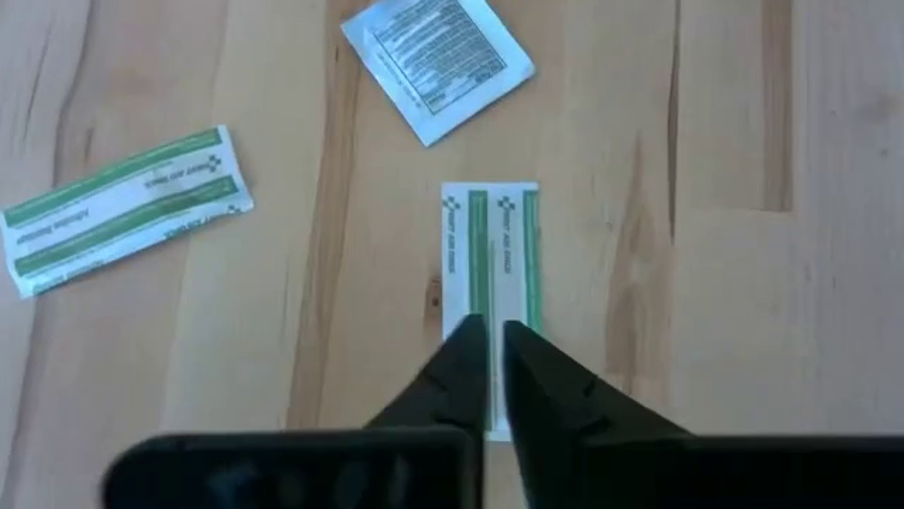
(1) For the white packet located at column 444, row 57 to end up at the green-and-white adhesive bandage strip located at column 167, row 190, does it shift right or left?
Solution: left
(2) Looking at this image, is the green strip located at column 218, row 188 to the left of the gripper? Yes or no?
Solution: yes
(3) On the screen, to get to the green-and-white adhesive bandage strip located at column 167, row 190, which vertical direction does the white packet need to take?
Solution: down
